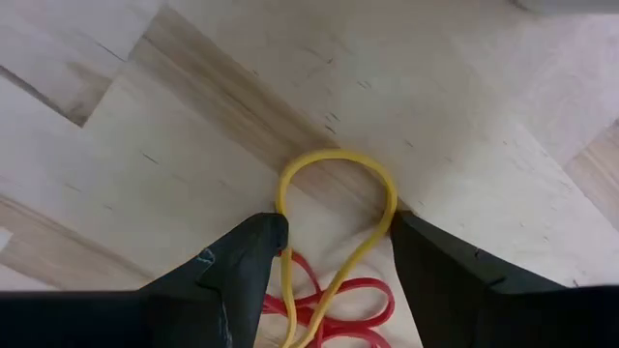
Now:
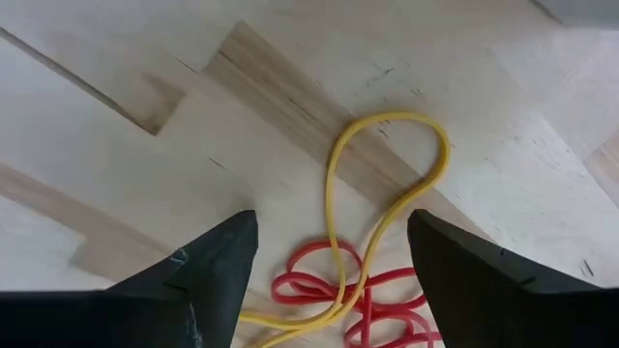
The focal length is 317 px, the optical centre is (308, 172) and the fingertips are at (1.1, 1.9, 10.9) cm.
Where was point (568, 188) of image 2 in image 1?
[547, 196]
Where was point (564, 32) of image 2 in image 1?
[533, 20]
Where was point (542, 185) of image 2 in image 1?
[517, 192]
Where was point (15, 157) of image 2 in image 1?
out of view
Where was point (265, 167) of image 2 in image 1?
[205, 166]
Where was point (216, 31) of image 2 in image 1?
[139, 14]
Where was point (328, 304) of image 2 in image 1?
[285, 320]
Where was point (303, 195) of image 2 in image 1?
[251, 201]
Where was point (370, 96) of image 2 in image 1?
[313, 87]
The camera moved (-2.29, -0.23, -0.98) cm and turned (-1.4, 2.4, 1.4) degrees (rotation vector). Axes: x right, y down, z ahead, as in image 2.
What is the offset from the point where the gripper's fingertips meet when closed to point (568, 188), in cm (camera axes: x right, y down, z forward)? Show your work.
In image 1: (547, 196)
Lens distortion: small
With the camera's turn undone = (547, 196) rotated by (1.4, -2.4, -1.4) degrees = (527, 182)
Parallax in x = 527 - 568 = -41 px
Pixels from centre = 527 - 308 = 219 px
Depth = (focal length × move right - pixels from centre × move ahead) / parallax = (317 × (-2.29) - 219 × (-0.98)) / (-41) = (-725.93 - (-214.62)) / (-41) = -511.31 / (-41) = 12.5 cm
Right of the camera ≈ 10.4 cm
Down from the camera ≈ 0.6 cm
From the fingertips = (right, down, depth) - fingertips = (10.4, 0.6, 12.5) - (1.1, 1.9, 10.9) = (9.3, -1.3, 1.6) cm
Is that point where the fingertips would close? no
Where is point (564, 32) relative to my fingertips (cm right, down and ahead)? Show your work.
In image 1: (533, 20)
Lens distortion: small
With the camera's turn undone = (533, 20) rotated by (1.4, -2.4, -1.4) degrees = (512, 10)
Parallax in x = 512 - 564 = -52 px
Pixels from centre = 512 - 308 = 204 px
Depth = (focal length × move right - pixels from centre × move ahead) / parallax = (317 × (-2.29) - 204 × (-0.98)) / (-52) = (-725.93 - (-199.92)) / (-52) = -526.01 / (-52) = 10.1 cm
Right of the camera = (x - centre x) × depth / focal length = (564 - 308) × 10.1 / 317 = 8.2 cm
Down from the camera = (y - centre y) × depth / focal length = (32 - 172) × 10.1 / 317 = -4.5 cm
From the fingertips = (right, down, depth) - fingertips = (8.2, -4.5, 10.1) - (1.1, 1.9, 10.9) = (7.1, -6.4, -0.8) cm
Is that point where the fingertips would close? no
